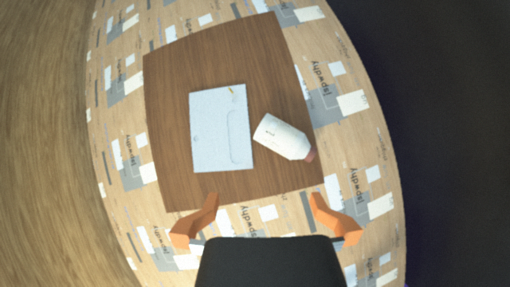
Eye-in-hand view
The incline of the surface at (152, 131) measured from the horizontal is 1 degree.
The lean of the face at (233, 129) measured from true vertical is 90 degrees.
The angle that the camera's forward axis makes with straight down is 6 degrees.
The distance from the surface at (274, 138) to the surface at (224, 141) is 109 mm.
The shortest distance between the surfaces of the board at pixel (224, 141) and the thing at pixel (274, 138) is 11 mm.
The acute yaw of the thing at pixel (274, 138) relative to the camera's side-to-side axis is 30 degrees.
